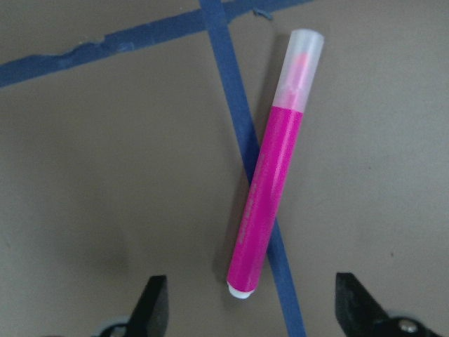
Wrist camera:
What is the longest measurement of the pink pen seen at x=304, y=48? Round it. Don't use digits.
=> thirteen centimetres
From where this photo was taken, how far away is the pink pen seen at x=304, y=48? Round it. Don't use digits.
=> fifteen centimetres
